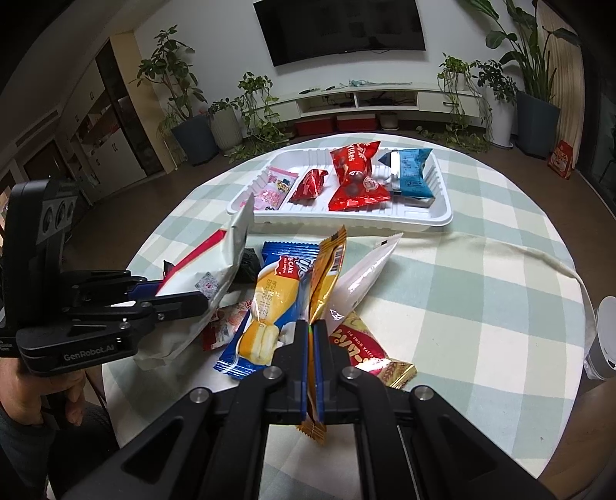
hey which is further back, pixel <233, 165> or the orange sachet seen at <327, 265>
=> The farther one is pixel <233, 165>.
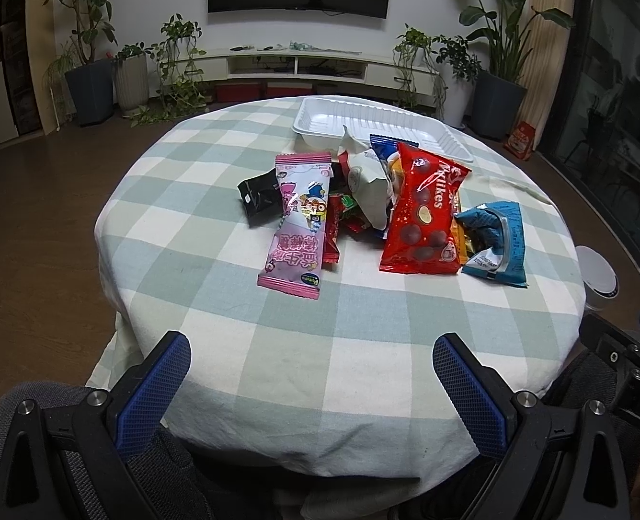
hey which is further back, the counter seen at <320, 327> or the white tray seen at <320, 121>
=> The farther one is the white tray.
